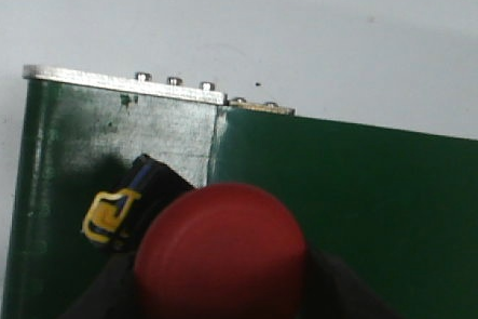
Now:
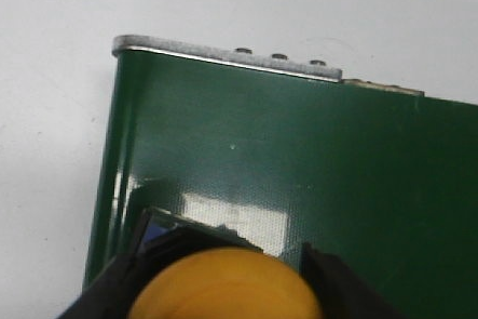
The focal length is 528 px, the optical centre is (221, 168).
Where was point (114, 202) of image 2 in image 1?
[31, 212]
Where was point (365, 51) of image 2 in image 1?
[255, 56]
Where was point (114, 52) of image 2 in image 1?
[24, 77]
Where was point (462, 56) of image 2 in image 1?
[336, 61]
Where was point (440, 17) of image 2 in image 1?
[319, 26]
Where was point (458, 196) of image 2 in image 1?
[318, 195]
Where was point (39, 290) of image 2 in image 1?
out of view
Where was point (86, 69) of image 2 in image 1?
out of view
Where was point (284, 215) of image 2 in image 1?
hidden
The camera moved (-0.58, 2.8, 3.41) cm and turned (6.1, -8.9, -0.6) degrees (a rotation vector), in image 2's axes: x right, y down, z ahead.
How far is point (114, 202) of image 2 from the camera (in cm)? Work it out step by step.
Same point in image 1: (31, 212)
Lens distortion: small
Without the rotation = (31, 212) rotated by (-6.1, 8.9, 0.6) degrees = (117, 265)
Disparity in y = 265 − 202 = 63 px
Pixels from centre = 265 − 168 = 97 px
Depth = (focal length × move down − pixels from centre × move ahead) / disparity = (528 × 2.8 − 97 × 3.41) / 63 = (1478.4 − 330.77) / 63 = 1147.63 / 63 = 18.2 cm
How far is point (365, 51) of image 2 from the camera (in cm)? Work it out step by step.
Same point in image 1: (255, 56)
Lens distortion: small
Without the rotation = (255, 56) rotated by (-6.1, 8.9, 0.6) degrees = (339, 113)
Disparity in y = 113 − 51 = 62 px
Pixels from centre = 113 − 168 = -55 px
Depth = (focal length × move down − pixels from centre × move ahead) / disparity = (528 × 2.8 − (-55) × 3.41) / 62 = (1478.4 − (-187.55)) / 62 = 1665.95 / 62 = 26.9 cm
